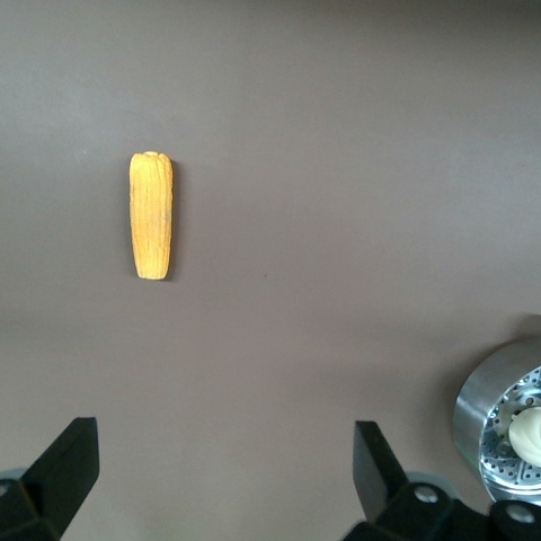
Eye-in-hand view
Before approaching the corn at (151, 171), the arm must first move 4.4 inches left and 5.4 inches up.
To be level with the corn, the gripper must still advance 14.6 inches.
